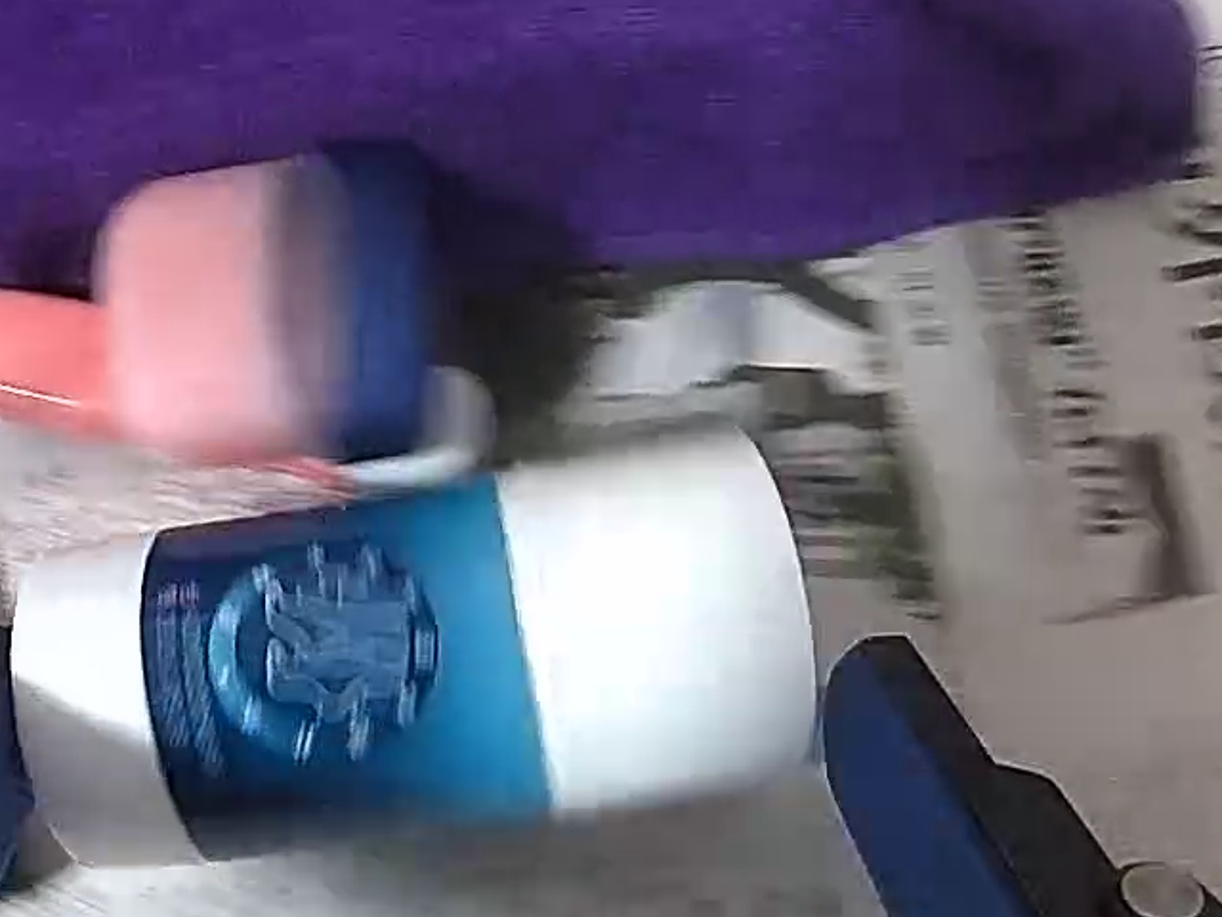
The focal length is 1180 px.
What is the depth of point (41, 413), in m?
0.14
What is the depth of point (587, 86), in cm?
12.5
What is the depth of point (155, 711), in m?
0.10
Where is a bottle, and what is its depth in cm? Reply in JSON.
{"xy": [568, 635], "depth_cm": 10.2}
